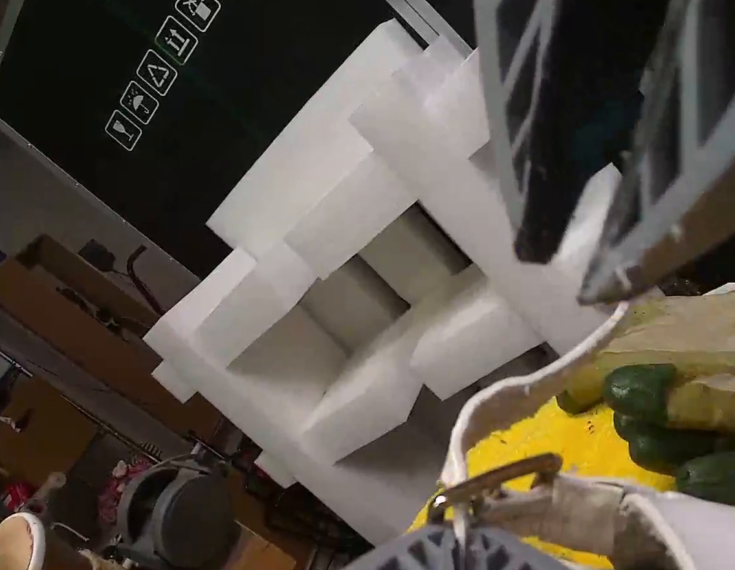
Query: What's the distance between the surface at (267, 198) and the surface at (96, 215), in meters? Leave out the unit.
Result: 2.301
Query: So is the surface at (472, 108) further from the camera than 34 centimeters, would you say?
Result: yes
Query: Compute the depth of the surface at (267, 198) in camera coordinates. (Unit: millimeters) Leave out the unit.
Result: 1193
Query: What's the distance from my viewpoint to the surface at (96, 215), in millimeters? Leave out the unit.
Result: 3185
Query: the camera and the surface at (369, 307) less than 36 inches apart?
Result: no
